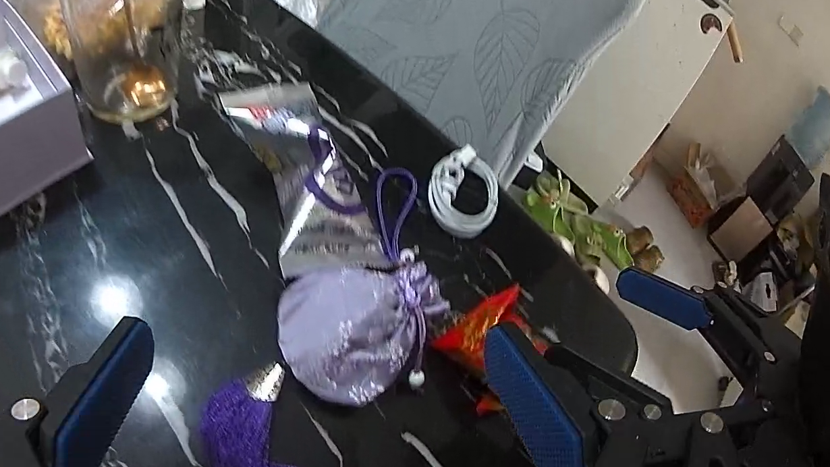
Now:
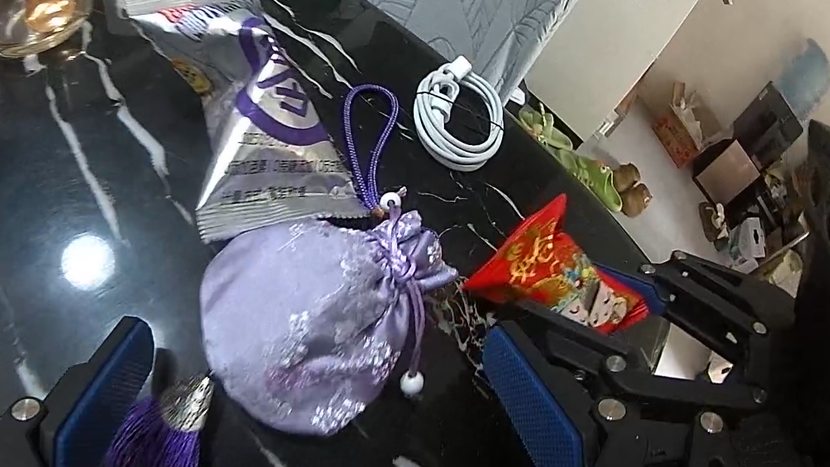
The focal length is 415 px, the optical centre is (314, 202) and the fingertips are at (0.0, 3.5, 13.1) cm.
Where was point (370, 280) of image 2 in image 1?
[392, 304]
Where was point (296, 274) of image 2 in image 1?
[344, 298]
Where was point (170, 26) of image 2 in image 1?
[257, 124]
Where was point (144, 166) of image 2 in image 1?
[231, 222]
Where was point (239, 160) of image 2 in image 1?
[307, 225]
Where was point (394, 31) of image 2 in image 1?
[417, 122]
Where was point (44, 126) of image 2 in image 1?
[148, 185]
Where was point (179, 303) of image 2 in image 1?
[258, 318]
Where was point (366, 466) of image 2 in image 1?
[382, 437]
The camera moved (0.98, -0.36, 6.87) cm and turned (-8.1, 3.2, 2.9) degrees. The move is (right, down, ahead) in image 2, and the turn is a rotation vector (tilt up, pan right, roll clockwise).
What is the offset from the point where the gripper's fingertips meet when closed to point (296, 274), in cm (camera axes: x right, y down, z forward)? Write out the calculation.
Match in image 1: (344, 298)
Lens distortion: small
Without the rotation = (344, 298) rotated by (8.1, -3.2, -2.9) degrees = (324, 237)
Shift in y = 237 - 274 = -37 px
Pixels from centre = 237 - 202 = 35 px
Depth = (focal length * move down - pixels from centre * move ahead) / shift = (415 * (-0.36) - 35 * 6.87) / (-37) = (-149.4 - 240.45) / (-37) = -389.85 / (-37) = 10.5 cm
Right of the camera = (x - centre x) * depth / focal length = (296 - 314) * 10.5 / 415 = -0.5 cm
Down from the camera = (y - centre y) * depth / focal length = (274 - 202) * 10.5 / 415 = 1.8 cm
Offset = (right, down, depth) - fingertips = (-0.5, 1.8, 10.5) - (0.0, 3.5, 13.1) = (-0.5, -1.7, -2.6) cm
Is that point where the fingertips would close? no
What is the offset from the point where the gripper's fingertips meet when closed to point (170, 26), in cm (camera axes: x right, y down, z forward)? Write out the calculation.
Match in image 1: (257, 124)
Lens distortion: too large to triangulate
Depth by eye ≈ 14.5 cm
Right of the camera ≈ -5.6 cm
Down from the camera ≈ -6.9 cm
Offset = (right, down, depth) - fingertips = (-5.6, -6.9, 14.5) - (0.0, 3.5, 13.1) = (-5.6, -10.4, 1.4) cm
Is that point where the fingertips would close? no
